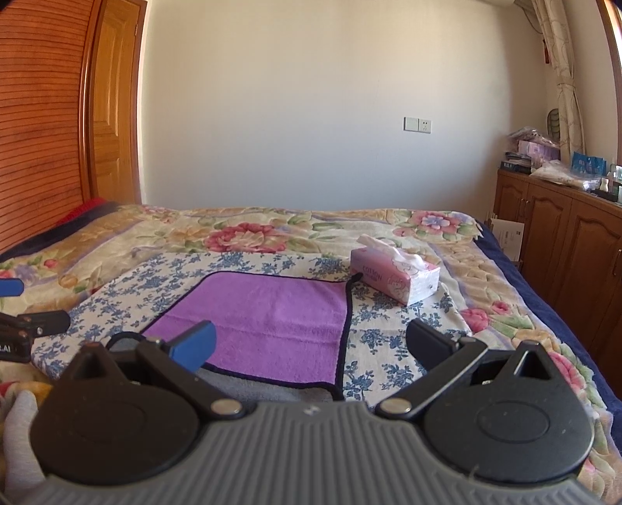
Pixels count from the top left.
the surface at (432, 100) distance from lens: 5 ft
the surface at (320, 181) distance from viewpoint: 6 ft
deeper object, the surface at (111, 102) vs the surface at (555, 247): The surface at (111, 102)
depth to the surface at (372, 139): 5 ft
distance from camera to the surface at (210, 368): 1 ft
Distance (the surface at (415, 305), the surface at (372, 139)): 5 ft
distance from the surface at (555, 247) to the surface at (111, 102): 9 ft
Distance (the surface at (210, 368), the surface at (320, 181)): 5 ft
